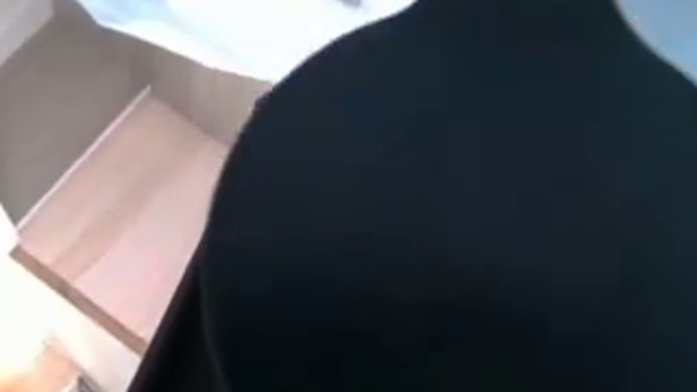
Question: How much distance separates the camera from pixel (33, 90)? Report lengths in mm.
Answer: Around 804 mm.

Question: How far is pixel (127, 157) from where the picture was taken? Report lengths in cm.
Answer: It's roughly 81.9 cm from the lens.

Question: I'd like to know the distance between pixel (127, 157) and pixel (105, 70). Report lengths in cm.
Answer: approx 10.7 cm

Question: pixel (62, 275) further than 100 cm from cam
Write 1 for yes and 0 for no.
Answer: 0

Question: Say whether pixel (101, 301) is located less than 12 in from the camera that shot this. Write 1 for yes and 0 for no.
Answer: 0

